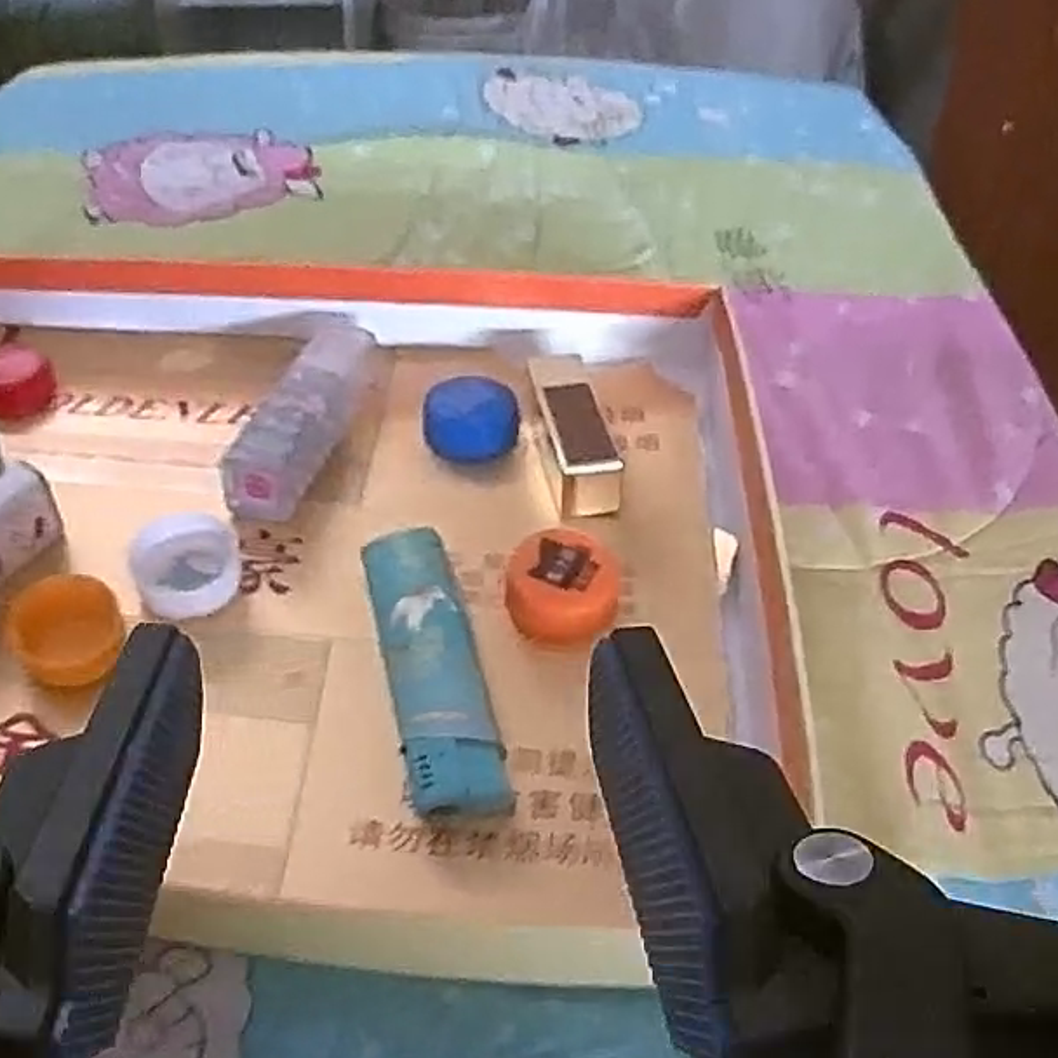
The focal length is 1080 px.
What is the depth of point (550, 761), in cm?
24.1
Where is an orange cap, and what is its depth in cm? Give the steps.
Pixel: (562, 583)
Endpoints: (505, 585), (622, 585)
Size in pixels = 622 - 505 = 117 px
Actual size ~ 3.0 cm
Distance = focal length * actual size / size in pixels = 1080 * 3.0 / 117 = 27.7 cm
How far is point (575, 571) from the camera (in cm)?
27.0
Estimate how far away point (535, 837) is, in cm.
22.5
